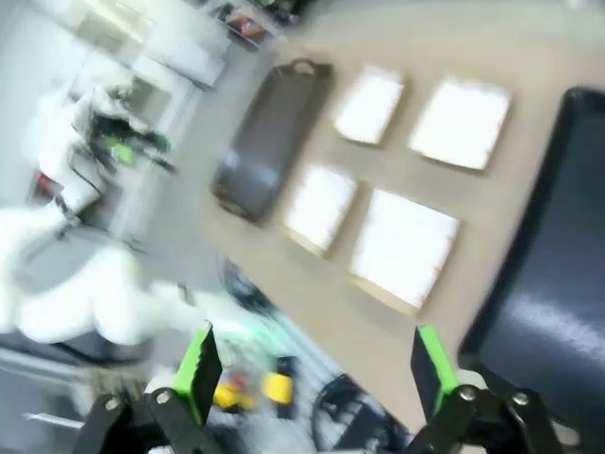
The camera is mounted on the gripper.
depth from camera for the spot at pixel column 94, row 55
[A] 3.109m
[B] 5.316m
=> [A]
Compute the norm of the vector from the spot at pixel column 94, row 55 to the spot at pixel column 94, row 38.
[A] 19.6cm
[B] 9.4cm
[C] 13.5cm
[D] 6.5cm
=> [A]
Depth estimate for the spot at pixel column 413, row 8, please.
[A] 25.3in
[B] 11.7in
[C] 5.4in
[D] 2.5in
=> [A]
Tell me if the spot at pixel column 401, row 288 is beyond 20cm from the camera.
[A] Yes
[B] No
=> [A]
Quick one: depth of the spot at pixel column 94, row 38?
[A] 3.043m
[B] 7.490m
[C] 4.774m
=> [A]
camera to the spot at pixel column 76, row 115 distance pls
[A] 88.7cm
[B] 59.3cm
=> [B]
